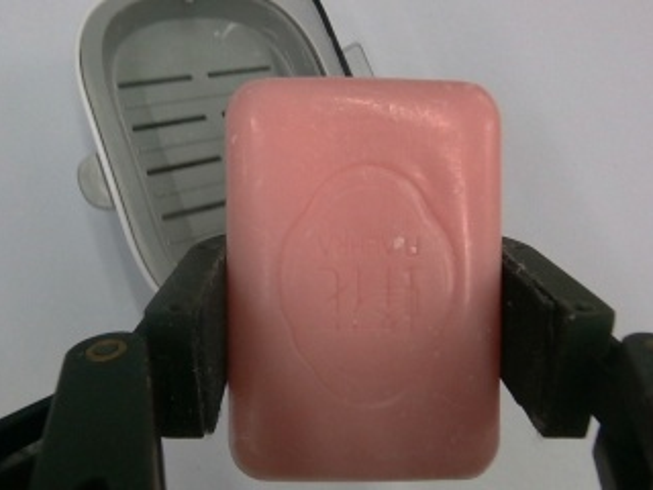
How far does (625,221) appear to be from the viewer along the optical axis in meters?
0.220

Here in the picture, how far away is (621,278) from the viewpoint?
21.3cm

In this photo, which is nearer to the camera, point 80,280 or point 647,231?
point 80,280

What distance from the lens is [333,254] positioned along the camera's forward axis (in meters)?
0.077

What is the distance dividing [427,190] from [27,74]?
200mm

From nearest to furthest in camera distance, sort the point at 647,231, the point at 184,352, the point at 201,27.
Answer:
the point at 184,352 → the point at 201,27 → the point at 647,231

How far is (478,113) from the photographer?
0.079 meters

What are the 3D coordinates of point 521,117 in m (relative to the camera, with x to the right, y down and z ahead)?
(0.098, -0.064, 0.224)

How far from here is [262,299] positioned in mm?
79

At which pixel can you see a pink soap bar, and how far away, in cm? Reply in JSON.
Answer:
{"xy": [364, 276], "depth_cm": 7.7}

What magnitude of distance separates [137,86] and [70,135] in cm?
5.8

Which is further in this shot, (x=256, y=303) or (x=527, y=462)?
(x=527, y=462)

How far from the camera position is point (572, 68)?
23.5cm

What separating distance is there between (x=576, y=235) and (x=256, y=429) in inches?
7.59

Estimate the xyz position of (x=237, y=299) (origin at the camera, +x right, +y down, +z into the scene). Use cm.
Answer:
(-1.6, 1.0, 8.0)

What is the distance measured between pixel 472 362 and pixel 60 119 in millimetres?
195

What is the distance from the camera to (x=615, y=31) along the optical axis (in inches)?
9.62

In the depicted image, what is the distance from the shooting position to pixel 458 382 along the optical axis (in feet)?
0.260
